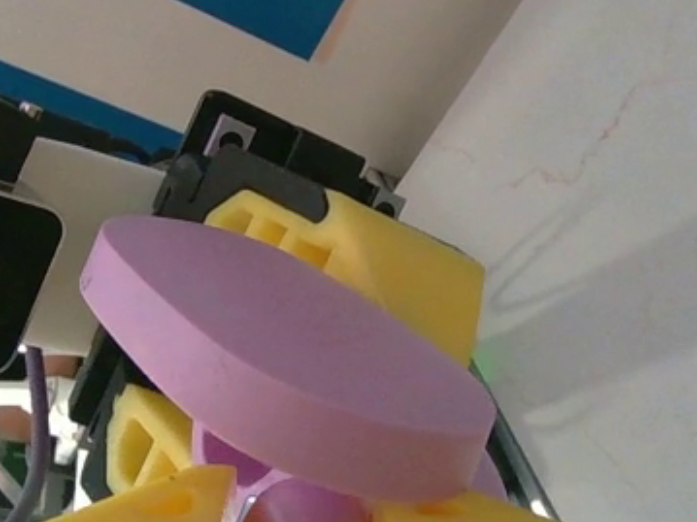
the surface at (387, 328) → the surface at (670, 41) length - 518 mm
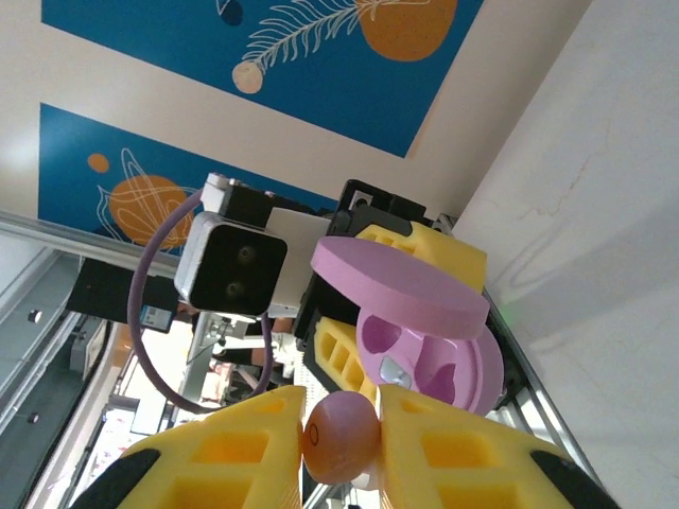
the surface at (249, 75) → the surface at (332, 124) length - 158 mm
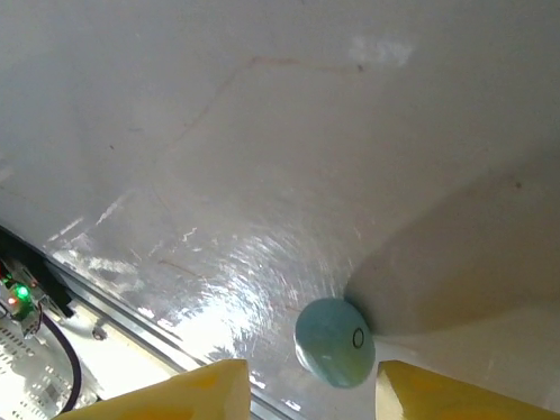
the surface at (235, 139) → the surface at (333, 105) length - 25 mm
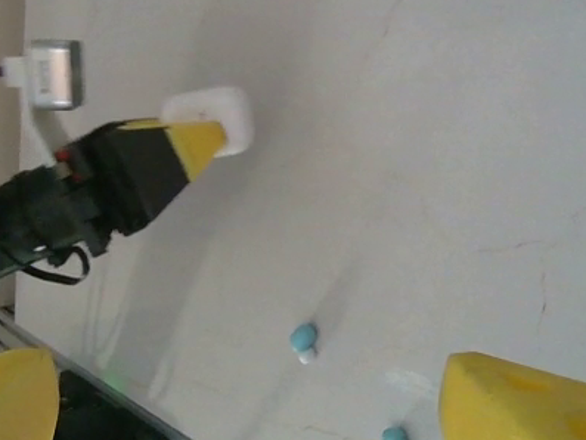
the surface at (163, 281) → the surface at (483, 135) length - 329 mm
